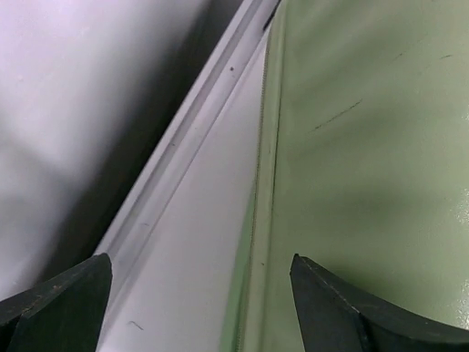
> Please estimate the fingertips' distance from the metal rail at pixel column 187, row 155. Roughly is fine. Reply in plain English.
Roughly 22 centimeters.
